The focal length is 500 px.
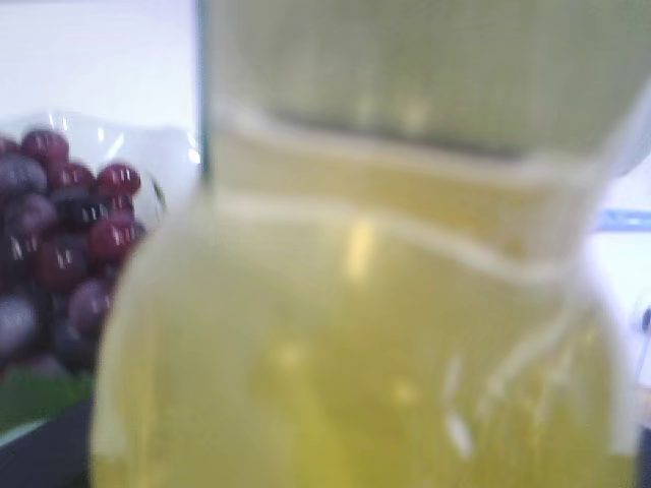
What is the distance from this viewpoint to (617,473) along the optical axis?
0.212 feet

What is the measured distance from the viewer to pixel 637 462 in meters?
0.07

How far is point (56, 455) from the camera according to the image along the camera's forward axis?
68 mm

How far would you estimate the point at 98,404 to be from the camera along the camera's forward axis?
8.3 cm

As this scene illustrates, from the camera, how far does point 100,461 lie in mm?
70
